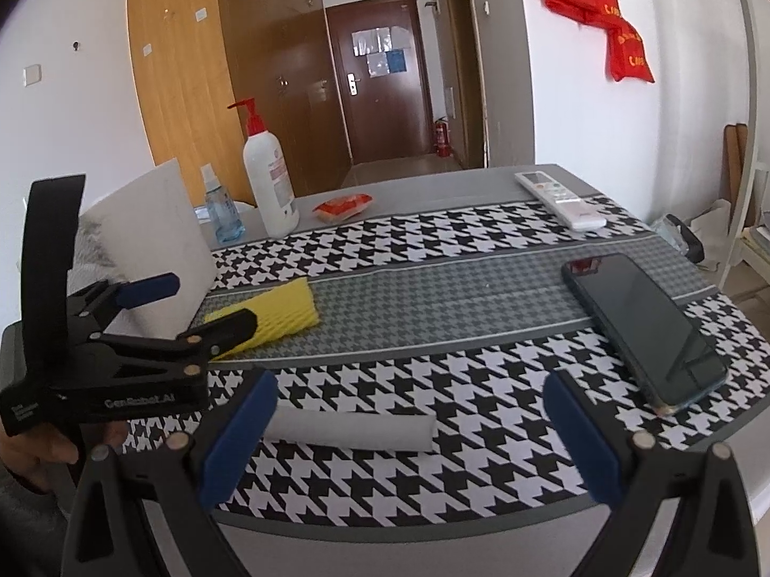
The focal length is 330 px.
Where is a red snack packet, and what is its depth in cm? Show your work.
Pixel: (336, 209)
Endpoints: (318, 217), (373, 198)
Size in pixels = √((373 − 318)² + (217 − 198)²) = 58 px
Actual size ≈ 8.1 cm
Distance from the camera = focal length × actual size ÷ size in pixels = 330 × 8.1 ÷ 58 = 46.1 cm
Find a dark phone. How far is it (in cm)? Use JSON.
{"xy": [675, 368], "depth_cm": 15.1}
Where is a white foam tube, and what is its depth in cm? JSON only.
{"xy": [339, 430], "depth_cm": 16.5}
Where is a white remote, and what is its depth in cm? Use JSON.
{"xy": [581, 217], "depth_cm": 32.0}
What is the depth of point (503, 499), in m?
0.128
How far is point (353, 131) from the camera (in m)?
3.531
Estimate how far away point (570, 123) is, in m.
1.146
